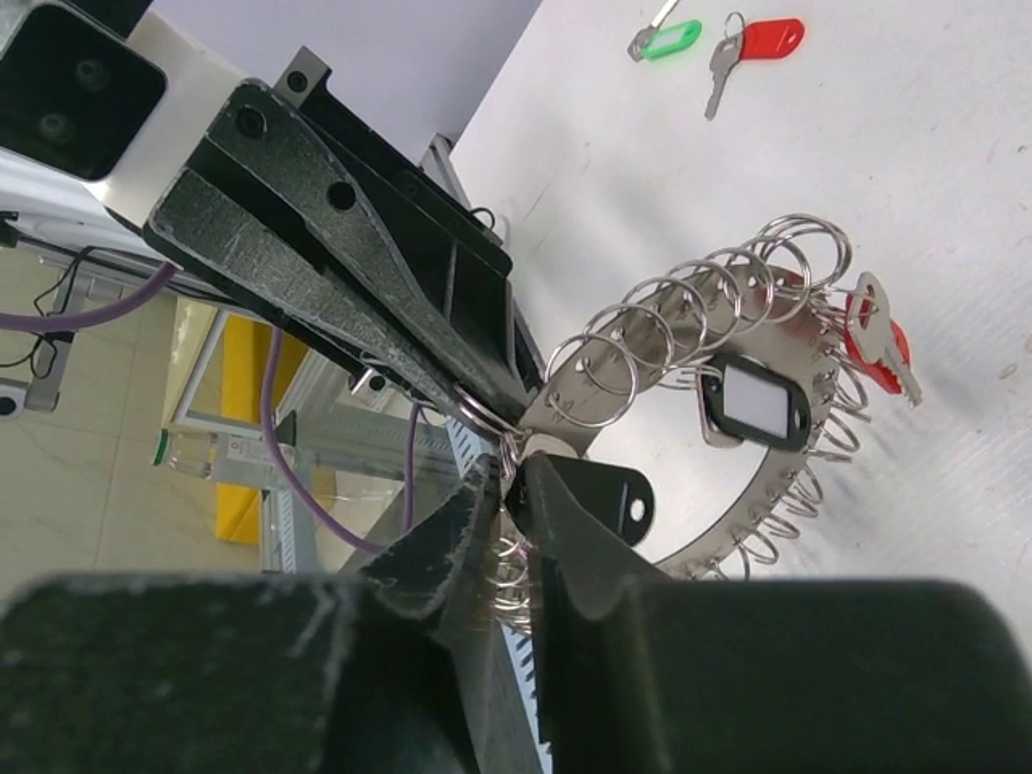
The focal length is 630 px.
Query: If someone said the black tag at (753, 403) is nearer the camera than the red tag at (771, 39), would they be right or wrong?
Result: Right
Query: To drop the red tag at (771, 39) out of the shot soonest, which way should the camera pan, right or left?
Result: Left
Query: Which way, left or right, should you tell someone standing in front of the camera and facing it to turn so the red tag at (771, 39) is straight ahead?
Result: Left
